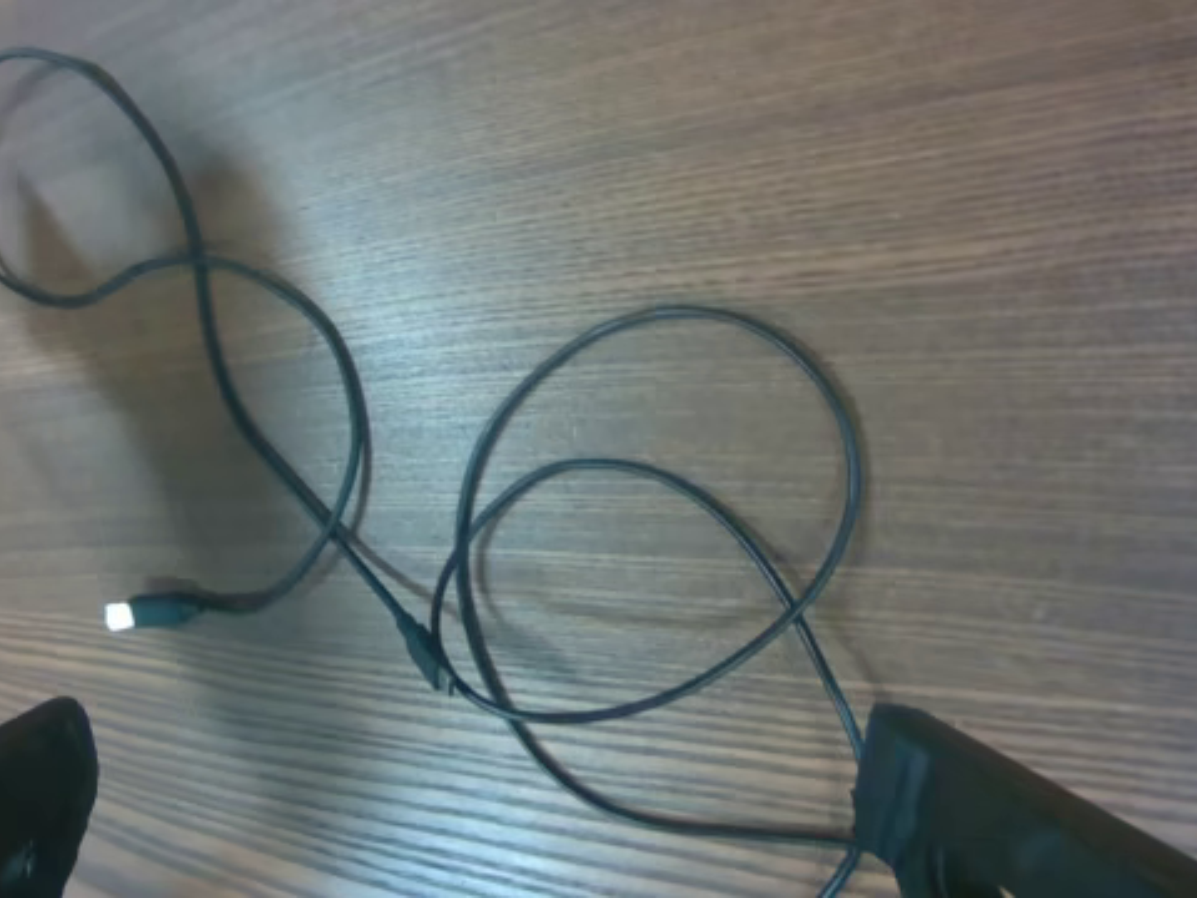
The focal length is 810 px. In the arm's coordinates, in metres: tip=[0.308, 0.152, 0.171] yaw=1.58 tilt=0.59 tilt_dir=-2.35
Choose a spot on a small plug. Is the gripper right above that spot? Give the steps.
Small plug: at (160, 609)
Spot straight below the gripper: (732, 546)
Offset right in the image: about -0.250 m
Offset up in the image: about -0.047 m
Image right, in the arm's axes = (cos(yaw), sin(yaw)) = (cos(1.58), sin(1.58)) = (-0.009, 1.000)
Image up, in the arm's axes = (-sin(yaw), cos(yaw)) = (-1.000, -0.009)
Move = offset right * image right + offset up * image up = -0.250 * (-0.009, 1.000) + (-0.047) * (-1.000, -0.009) = (0.049, -0.250) m
Target = tip + move = (0.308, 0.152) + (0.049, -0.250) = (0.357, -0.098) m
Distance to move = sqrt(0.049^2 + (-0.250)^2) = 0.255 m
Lined up (within 0.02 m)? 0.255 >= 0.02, so no
